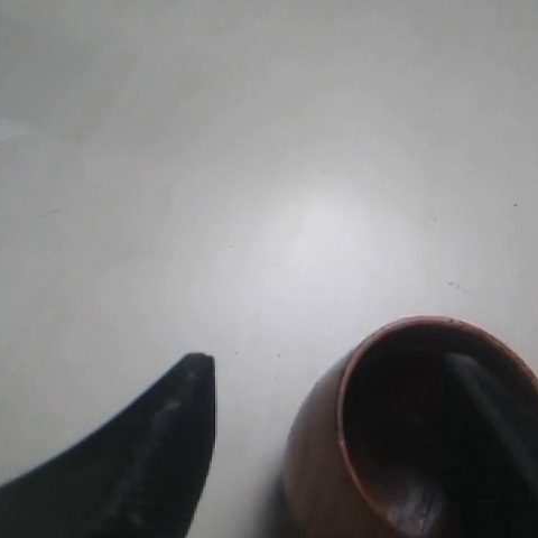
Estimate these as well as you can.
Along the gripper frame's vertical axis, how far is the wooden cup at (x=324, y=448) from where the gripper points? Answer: 1.2 inches down.
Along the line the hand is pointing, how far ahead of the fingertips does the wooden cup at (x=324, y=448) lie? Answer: 0.8 inches.
